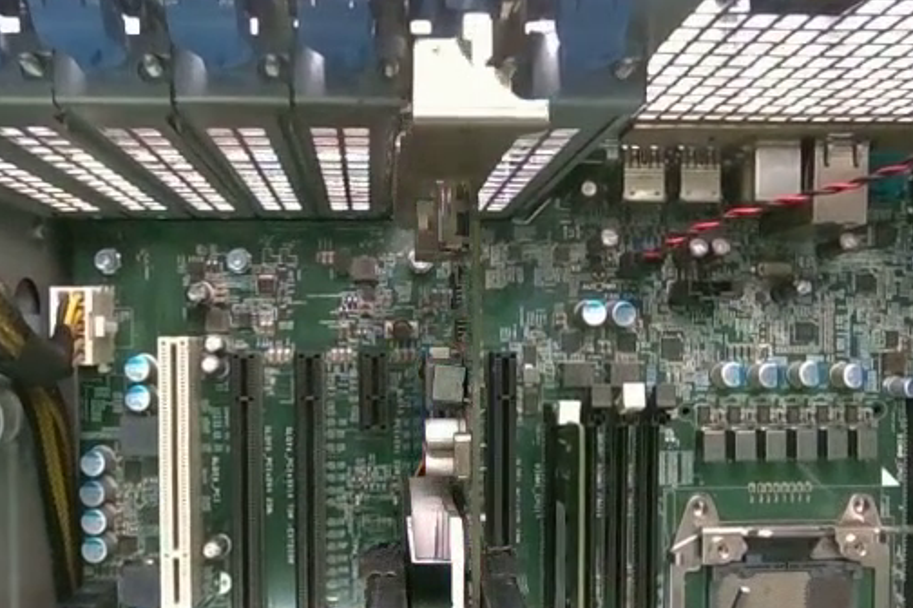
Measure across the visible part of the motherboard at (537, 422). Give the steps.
Physical size ≈ 27.6 cm
Edge pixels: (80, 409), (908, 433)
Apparent size = sqrt((908 - 80)^2 + (433 - 409)^2) = 828 px
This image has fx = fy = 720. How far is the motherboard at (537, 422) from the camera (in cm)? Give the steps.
Depth = focal length * physical size / apparent size = 720 * 27.6 / 828 = 24.0 cm
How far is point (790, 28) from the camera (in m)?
0.134
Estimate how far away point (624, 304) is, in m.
0.227
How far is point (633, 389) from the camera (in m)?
0.217
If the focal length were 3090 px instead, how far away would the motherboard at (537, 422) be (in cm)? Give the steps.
Depth = focal length * physical size / apparent size = 3090 * 27.6 / 828 = 103.0 cm
